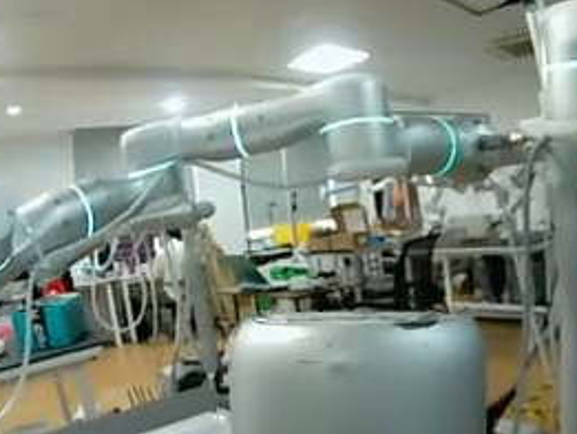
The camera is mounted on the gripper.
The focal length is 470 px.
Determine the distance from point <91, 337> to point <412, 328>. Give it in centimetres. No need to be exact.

180 centimetres

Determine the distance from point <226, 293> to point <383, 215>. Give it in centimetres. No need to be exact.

348 centimetres

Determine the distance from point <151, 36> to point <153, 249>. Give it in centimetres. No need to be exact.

247 centimetres

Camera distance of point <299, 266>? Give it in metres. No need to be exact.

4.88 metres

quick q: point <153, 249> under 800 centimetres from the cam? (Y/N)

Y

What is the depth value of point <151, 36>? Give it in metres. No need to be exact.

3.42 metres

